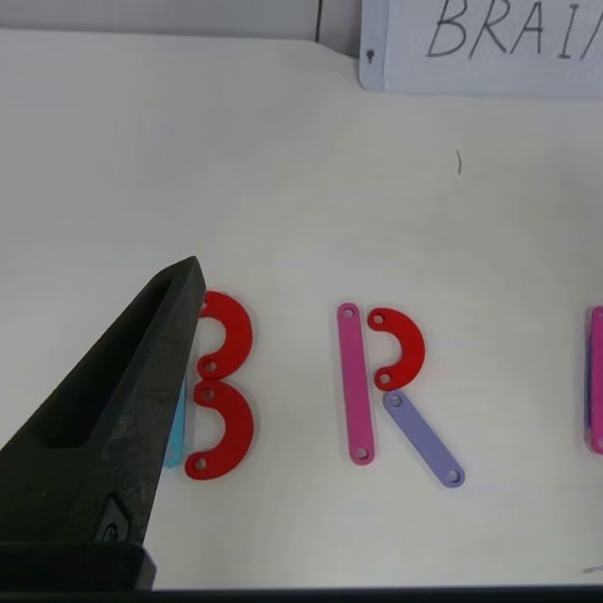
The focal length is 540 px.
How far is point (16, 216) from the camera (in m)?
0.44
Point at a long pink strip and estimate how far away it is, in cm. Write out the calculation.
Pixel: (350, 329)
Opposite edges: (348, 303), (363, 464)
Size in the image = sqrt((363 - 348)^2 + (464 - 303)^2) = 162 px
Actual size: about 12.9 cm
Distance from the camera = focal length * actual size / size in the image = 540 * 12.9 / 162 = 43.0 cm
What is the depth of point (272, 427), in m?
0.40
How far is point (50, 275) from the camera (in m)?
0.42
